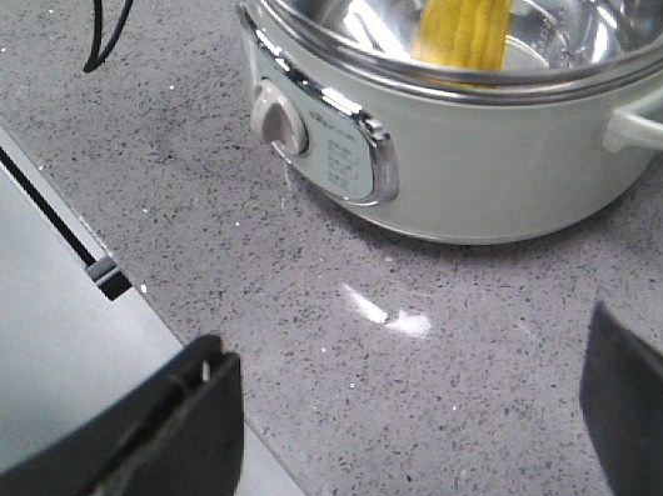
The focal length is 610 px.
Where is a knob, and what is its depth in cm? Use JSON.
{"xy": [277, 120], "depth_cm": 29.5}
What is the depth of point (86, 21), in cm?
45.4
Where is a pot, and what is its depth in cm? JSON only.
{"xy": [434, 151], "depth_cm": 26.3}
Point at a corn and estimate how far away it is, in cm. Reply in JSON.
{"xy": [463, 26], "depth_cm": 31.8}
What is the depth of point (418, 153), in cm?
26.5
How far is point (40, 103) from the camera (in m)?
0.411
